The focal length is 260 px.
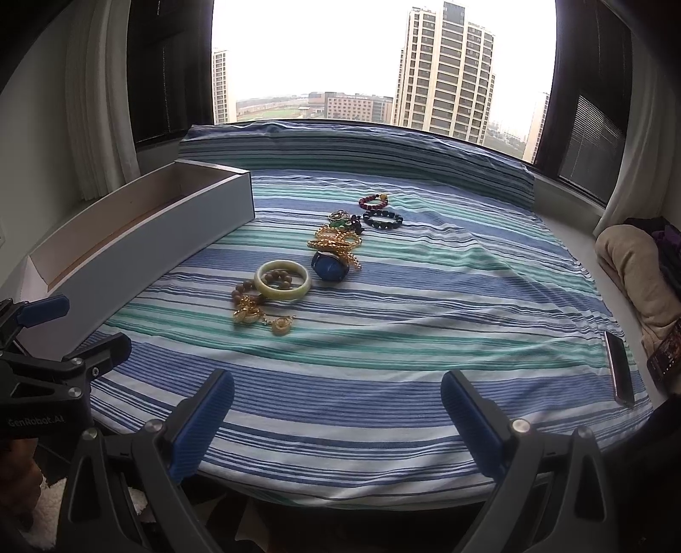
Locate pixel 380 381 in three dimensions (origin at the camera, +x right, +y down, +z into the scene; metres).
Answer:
(0.046, 0.092, 0.261)

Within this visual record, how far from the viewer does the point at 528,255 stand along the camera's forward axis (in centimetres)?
46.1

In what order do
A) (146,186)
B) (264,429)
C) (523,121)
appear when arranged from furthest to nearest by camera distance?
(523,121), (146,186), (264,429)

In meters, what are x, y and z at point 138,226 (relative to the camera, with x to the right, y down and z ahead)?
(-0.281, -0.095, 0.284)

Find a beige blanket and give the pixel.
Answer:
(629, 272)

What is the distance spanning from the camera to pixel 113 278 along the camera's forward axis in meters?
0.27

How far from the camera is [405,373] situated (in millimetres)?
267

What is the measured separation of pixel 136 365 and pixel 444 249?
1.669 ft

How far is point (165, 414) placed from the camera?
0.683ft

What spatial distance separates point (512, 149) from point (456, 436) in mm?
1018

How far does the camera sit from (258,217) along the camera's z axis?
48.7 cm

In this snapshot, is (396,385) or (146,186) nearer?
(396,385)

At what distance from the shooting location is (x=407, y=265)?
1.316ft

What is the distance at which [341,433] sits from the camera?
0.22 meters

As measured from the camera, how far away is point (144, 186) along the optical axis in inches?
18.59

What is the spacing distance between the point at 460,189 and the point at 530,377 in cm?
60.7

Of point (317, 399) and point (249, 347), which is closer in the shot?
point (317, 399)

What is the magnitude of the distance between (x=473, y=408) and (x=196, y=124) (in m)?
1.11

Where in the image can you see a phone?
(619, 368)
